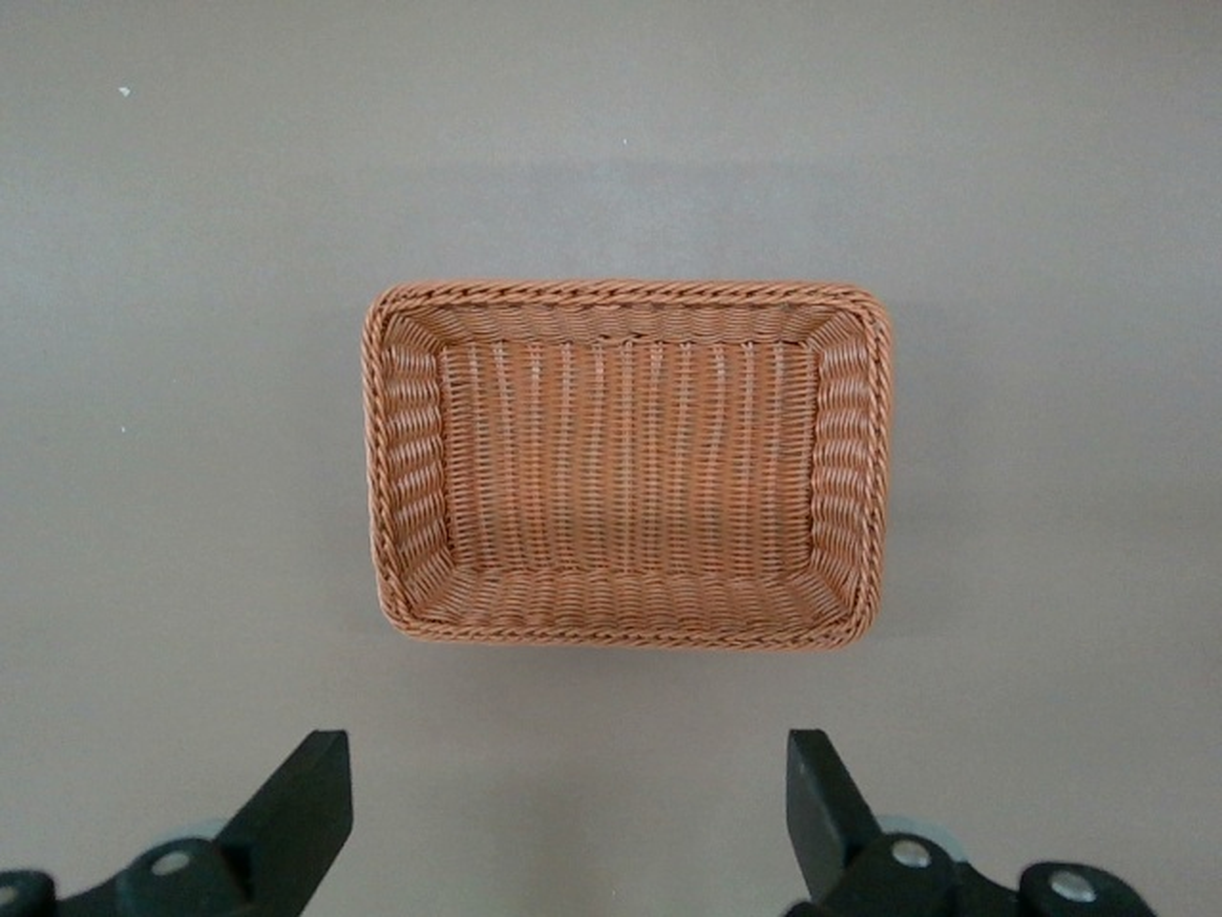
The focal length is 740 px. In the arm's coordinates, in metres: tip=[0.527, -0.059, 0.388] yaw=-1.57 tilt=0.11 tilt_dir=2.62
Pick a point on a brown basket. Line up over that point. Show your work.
Brown basket: pixel (638, 463)
Going straight down, the gripper lands at: (632, 453)
Gap right in the image ≈ 0.005 m
Gap up in the image ≈ -0.008 m
Image right, in the arm's axes = (cos(yaw), sin(yaw)) = (cos(-1.57), sin(-1.57)) = (0.001, -1.000)
Image up, in the arm's axes = (-sin(yaw), cos(yaw)) = (1.000, 0.001)
Move = gap right * image right + gap up * image up = 0.005 * (0.001, -1.000) + (-0.008) * (1.000, 0.001) = (-0.008, -0.005) m
New position = tip + move = (0.527, -0.059) + (-0.008, -0.005) = (0.519, -0.064) m
Distance to move = sqrt((-0.008)^2 + (-0.005)^2) = 0.009 m
Lined up before moving (within 0.02 m)? 0.009 < 0.02, so yes
